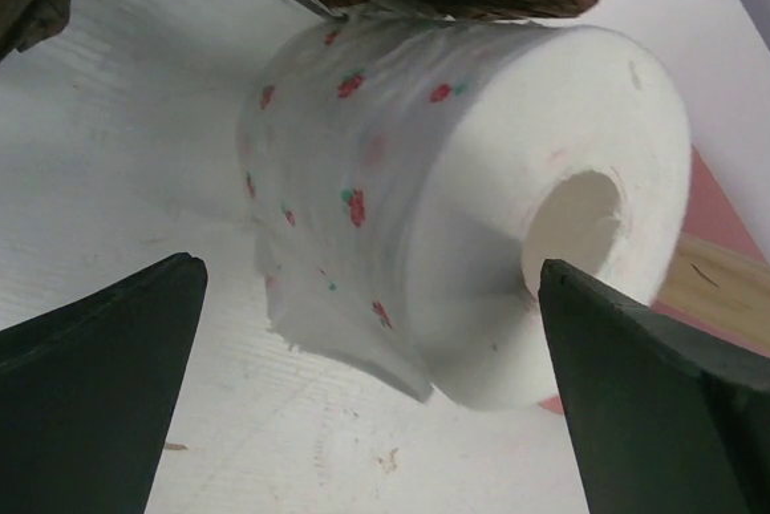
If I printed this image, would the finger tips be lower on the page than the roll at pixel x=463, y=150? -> Yes.
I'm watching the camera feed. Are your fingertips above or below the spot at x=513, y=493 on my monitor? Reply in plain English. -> In the shot, the fingertips are above the spot at x=513, y=493.
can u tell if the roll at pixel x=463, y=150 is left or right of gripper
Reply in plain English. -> Aligning the TCP with the roll at pixel x=463, y=150 requires a shift to the right.
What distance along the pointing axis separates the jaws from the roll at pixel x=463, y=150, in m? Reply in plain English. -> Ignoring sideways offset, the roll at pixel x=463, y=150 is ahead of the fingertips along the gripper's axis by 0.008 meters.
